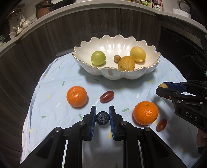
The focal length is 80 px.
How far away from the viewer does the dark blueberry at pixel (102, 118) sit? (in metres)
0.105 m.
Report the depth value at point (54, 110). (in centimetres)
15.8 cm.
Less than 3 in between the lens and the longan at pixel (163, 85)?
No.
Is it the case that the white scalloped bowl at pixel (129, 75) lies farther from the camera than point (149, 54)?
No.
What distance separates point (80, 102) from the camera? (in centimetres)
14.8 cm.
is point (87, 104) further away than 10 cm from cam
Yes.
